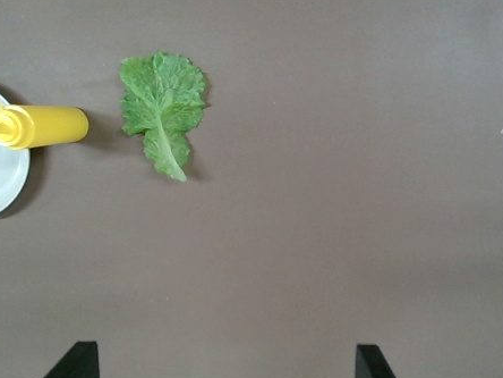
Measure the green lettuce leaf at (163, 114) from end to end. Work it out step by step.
Actual span ≈ 15.6 cm
Edges: (163, 52), (163, 173)
Span in pixels = 173 - 52 = 121 px
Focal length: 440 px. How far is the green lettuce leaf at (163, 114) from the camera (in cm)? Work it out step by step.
Distance = focal length × actual span / span in pixels = 440 × 15.6 / 121 = 56.7 cm
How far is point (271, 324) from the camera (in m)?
0.631
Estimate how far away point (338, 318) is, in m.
0.623
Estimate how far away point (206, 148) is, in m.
0.595
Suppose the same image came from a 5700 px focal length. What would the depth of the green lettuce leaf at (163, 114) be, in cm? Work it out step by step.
Distance = focal length × actual span / span in pixels = 5700 × 15.6 / 121 = 734.9 cm
